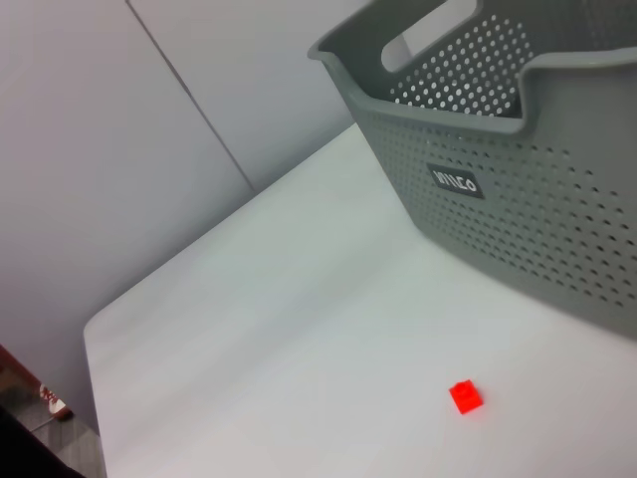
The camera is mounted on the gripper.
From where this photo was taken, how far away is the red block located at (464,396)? around 389mm
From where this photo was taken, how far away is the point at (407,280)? around 530mm
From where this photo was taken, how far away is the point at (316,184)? around 792mm
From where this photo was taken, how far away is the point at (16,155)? around 727mm
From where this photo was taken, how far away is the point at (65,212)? around 773mm
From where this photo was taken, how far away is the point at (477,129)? around 329mm
